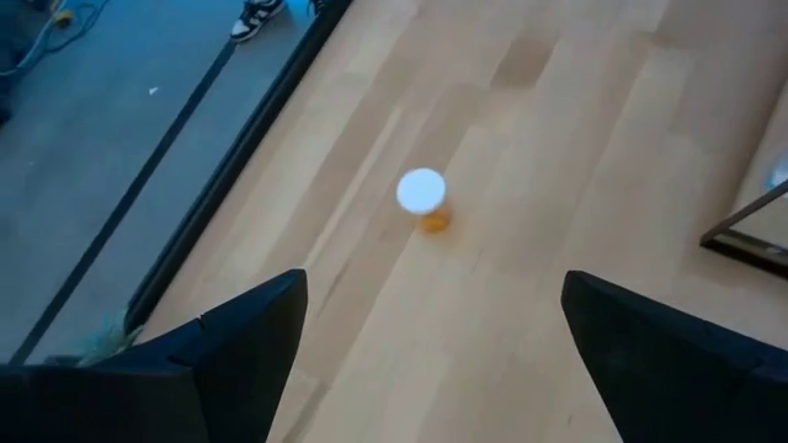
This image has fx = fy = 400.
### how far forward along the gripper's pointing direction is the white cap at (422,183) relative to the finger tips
That'd be 26.1 centimeters.

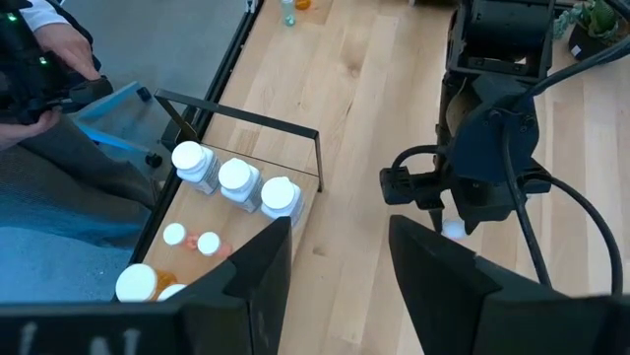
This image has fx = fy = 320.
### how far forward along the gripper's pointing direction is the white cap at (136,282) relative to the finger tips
That'd be 20.4 centimeters.

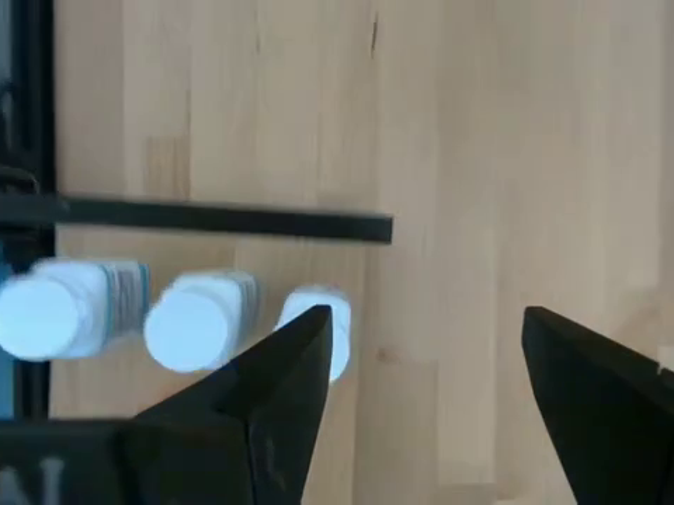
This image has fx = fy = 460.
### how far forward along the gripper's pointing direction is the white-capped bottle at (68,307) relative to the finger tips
That'd be 9.3 centimeters.

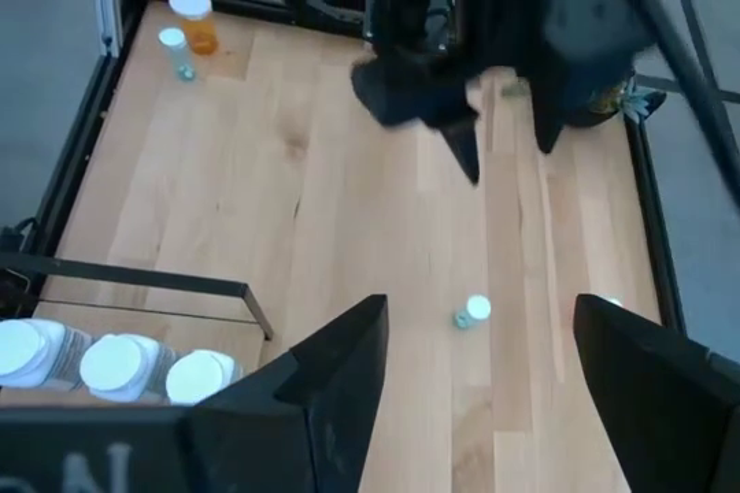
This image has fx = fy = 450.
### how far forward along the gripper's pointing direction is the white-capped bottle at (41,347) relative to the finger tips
That'd be 17.7 centimeters.

